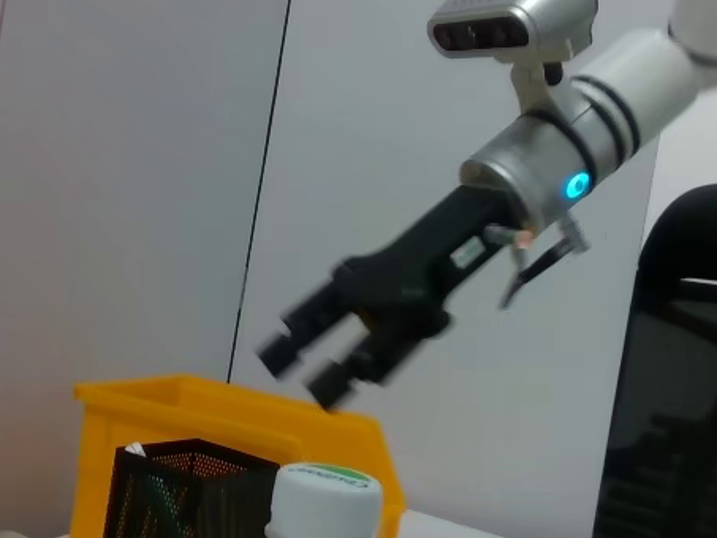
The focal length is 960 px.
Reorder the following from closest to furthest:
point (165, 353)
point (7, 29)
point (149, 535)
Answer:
point (149, 535)
point (7, 29)
point (165, 353)

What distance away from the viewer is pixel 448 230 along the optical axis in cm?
50.3

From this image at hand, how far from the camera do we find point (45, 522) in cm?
77.2

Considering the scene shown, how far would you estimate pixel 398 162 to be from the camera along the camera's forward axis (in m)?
0.981

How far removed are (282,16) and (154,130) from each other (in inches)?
9.90

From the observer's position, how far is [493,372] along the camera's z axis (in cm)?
94.6

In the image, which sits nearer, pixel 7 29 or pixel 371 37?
pixel 7 29

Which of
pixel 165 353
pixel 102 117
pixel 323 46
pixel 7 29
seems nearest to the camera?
pixel 7 29

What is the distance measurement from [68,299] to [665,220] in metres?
1.332

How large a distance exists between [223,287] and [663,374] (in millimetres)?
1068

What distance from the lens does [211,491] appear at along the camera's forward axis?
1.731 ft

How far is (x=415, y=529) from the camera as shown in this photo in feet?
2.891

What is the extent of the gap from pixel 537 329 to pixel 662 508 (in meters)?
0.916

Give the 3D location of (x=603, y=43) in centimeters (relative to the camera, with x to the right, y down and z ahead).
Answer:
(23.3, -21.5, 92.9)

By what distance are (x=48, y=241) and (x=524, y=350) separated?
0.458 m

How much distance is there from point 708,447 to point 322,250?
1.002 meters

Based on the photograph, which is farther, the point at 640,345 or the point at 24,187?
the point at 640,345

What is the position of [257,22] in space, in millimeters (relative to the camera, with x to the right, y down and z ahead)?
(-102, -248, 974)

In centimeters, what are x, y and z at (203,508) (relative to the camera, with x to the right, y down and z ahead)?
(-8.5, 13.1, 52.5)

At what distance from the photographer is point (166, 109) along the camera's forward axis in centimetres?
85.3

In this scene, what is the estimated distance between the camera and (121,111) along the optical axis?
79.4 centimetres

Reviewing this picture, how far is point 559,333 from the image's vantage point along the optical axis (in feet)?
3.048

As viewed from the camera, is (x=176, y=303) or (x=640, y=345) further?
(x=640, y=345)
